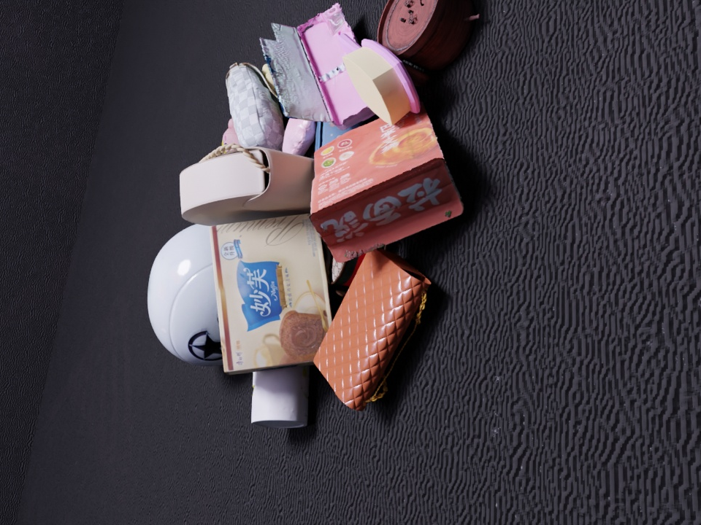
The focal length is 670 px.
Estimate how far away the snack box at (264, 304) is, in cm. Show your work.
Edges: (262, 219), (281, 367)
Physical size: about 20.6 cm
Apparent size = sqrt((281 - 262)^2 + (367 - 219)^2) = 149 px
Distance = focal length * physical size / apparent size = 670 * 20.6 / 149 = 92.6 cm
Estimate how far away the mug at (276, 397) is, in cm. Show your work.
Edges: (281, 368), (281, 428)
Physical size: about 8.7 cm
Apparent size = 428 - 368 = 60 px
Distance = focal length * physical size / apparent size = 670 * 8.7 / 60 = 97.1 cm
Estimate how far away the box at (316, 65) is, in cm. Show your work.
Edges: (312, 17), (346, 127)
Physical size: about 17.7 cm
Apparent size = sqrt((346 - 312)^2 + (127 - 17)^2) = 115 px
Distance = focal length * physical size / apparent size = 670 * 17.7 / 115 = 103.1 cm
